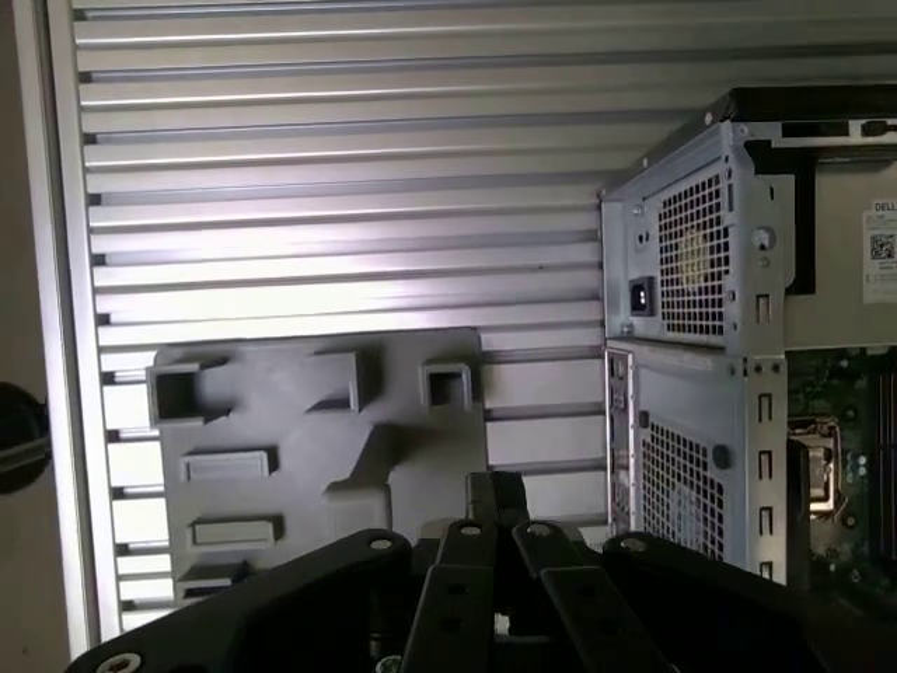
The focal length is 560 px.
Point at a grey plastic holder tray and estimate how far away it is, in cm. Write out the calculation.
Location: (303, 442)
Endpoints: (164, 474), (483, 441)
Apparent size = sqrt((483 - 164)^2 + (474 - 441)^2) = 321 px
Physical size: about 21.5 cm
Depth = focal length * physical size / apparent size = 560 * 21.5 / 321 = 37.5 cm
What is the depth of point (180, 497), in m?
0.37
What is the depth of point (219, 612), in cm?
8.8
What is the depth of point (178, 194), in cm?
36.7
